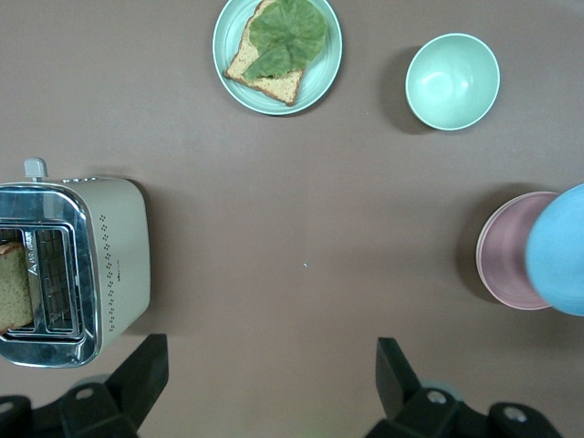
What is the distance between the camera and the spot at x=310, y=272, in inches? Approximately 24.3 in.
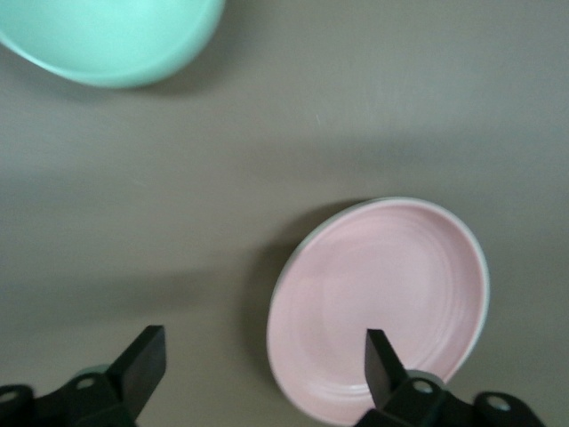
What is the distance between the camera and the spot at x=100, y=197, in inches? Approximately 9.8 in.
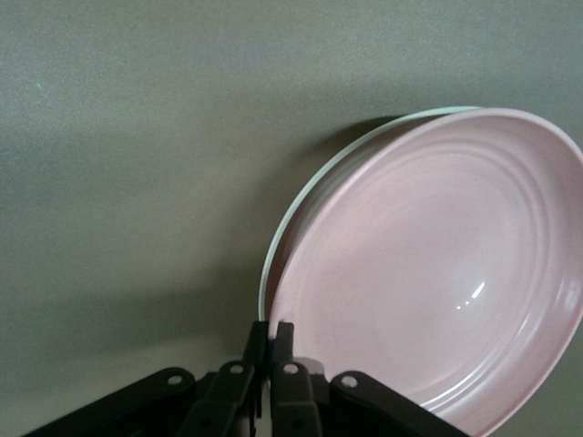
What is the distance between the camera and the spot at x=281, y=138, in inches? Approximately 6.8 in.
